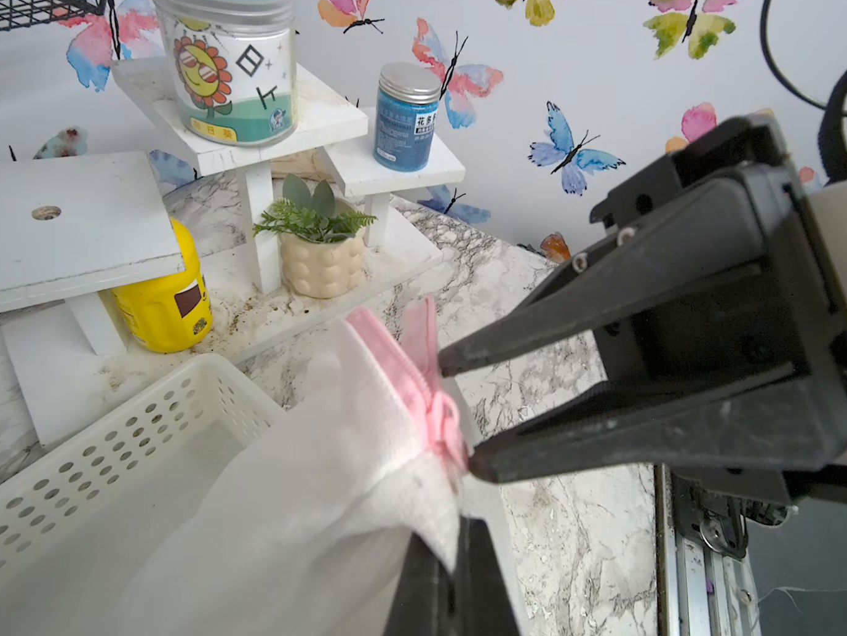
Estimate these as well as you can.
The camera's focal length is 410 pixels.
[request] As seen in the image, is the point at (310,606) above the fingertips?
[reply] No.
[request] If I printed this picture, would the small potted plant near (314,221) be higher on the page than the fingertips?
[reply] Yes.
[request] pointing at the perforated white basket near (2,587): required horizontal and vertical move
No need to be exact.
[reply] That's 31 centimeters to the left and 21 centimeters down.
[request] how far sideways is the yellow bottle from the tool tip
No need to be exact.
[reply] It comes to 25 centimeters to the left.
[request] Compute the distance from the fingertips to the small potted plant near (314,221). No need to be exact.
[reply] The gap is 39 centimeters.
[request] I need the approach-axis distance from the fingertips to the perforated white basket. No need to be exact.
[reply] 11 centimeters forward.
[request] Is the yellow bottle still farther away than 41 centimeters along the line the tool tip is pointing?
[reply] no
